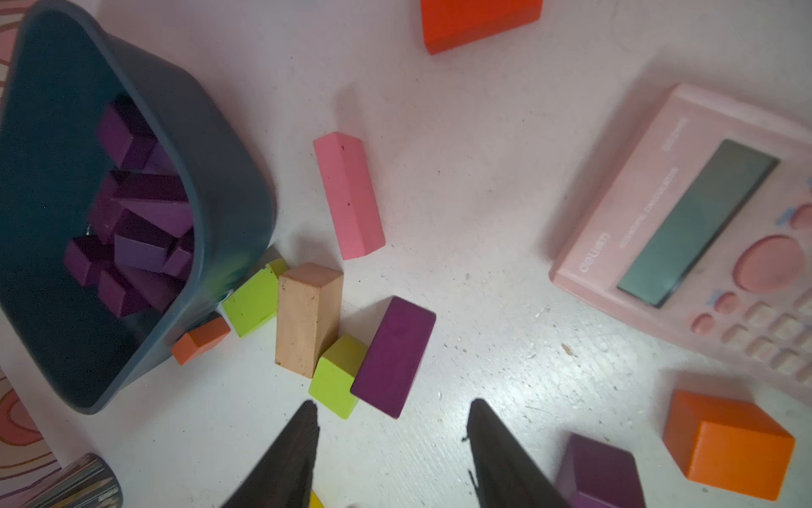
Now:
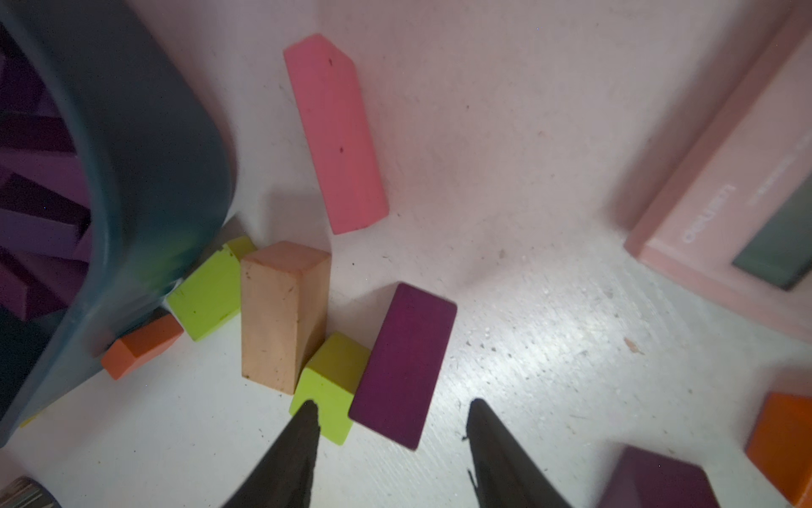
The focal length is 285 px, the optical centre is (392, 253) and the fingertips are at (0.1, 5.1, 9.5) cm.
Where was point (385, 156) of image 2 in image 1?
[382, 203]
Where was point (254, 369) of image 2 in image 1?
[284, 358]
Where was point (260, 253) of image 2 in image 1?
[292, 271]
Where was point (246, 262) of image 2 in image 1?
[283, 278]
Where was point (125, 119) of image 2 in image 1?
[216, 186]
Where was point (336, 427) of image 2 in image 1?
[342, 404]
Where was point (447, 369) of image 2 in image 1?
[430, 365]
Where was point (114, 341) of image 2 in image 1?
[183, 335]
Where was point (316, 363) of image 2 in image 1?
[329, 354]
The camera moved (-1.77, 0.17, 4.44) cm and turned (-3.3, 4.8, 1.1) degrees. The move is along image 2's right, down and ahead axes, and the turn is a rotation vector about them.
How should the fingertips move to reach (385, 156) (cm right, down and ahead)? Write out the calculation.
Same point in image 1: (382, 203)
Lens distortion: small
Without the rotation = (382, 203) rotated by (3.3, -4.8, -1.1) degrees = (357, 186)
Disparity in y = 186 − 156 = 30 px
Pixels from centre = 186 − 253 = -67 px
Depth = (focal length × move down − pixels from centre × move ahead) / disparity = (285 × 0.17 − (-67) × 4.44) / 30 = (48.45 − (-297.48)) / 30 = 345.93 / 30 = 11.5 cm
Right of the camera ≈ -0.3 cm
Down from the camera ≈ -3.7 cm
From the fingertips = (right, down, depth) − fingertips = (-0.3, -3.7, 11.5) − (0.1, 5.1, 9.5) = (-0.4, -8.8, 2.0) cm
If I closed now, would that point be between the fingertips? no
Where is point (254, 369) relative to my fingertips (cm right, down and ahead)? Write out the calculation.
Same point in image 1: (284, 358)
Lens distortion: small, but non-square pixels can throw off triangulation
Depth by eye ≈ 13.9 cm
Right of the camera ≈ -6.7 cm
Down from the camera ≈ 5.3 cm
From the fingertips = (right, down, depth) − fingertips = (-6.7, 5.3, 13.9) − (0.1, 5.1, 9.5) = (-6.8, 0.2, 4.4) cm
If I closed now, would that point be between the fingertips? no
